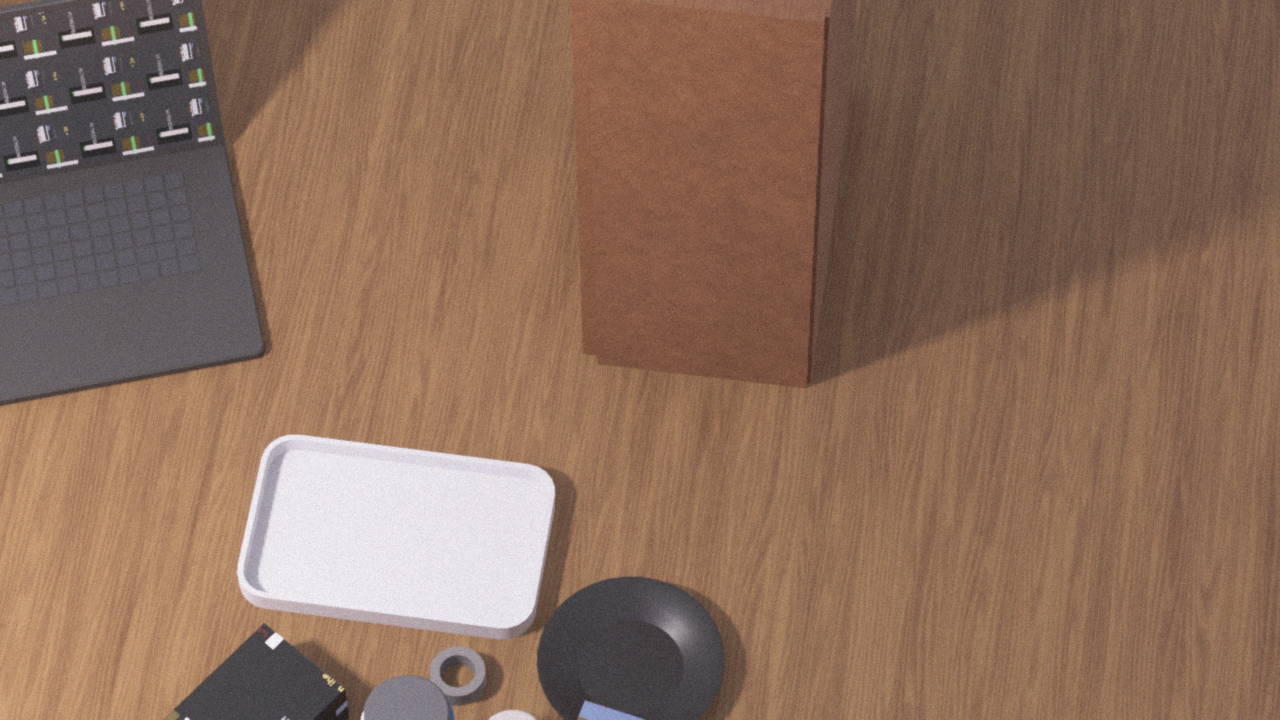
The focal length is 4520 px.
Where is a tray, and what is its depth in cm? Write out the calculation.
Location: (397, 536)
Edge pixels: (249, 517), (545, 555)
Size in the image = sqrt((545 - 249)**2 + (555 - 517)**2) = 298 px
True size ~ 27.0 cm
Depth = focal length * true size / size in the image = 4520 * 27.0 / 298 = 409.5 cm
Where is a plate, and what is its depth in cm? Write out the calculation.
Location: (631, 651)
Edge pixels: (538, 648), (723, 648)
Size in the image = 723 - 538 = 185 px
True size ~ 16.3 cm
Depth = focal length * true size / size in the image = 4520 * 16.3 / 185 = 398.2 cm
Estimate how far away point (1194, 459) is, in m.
4.105
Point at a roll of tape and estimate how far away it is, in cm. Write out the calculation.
Location: (464, 659)
Edge pixels: (441, 651), (478, 696)
Size in the image = sqrt((478 - 441)**2 + (696 - 651)**2) = 58 px
True size ~ 5.3 cm
Depth = focal length * true size / size in the image = 4520 * 5.3 / 58 = 413.0 cm
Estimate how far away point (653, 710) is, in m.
3.974
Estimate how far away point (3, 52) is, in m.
4.129
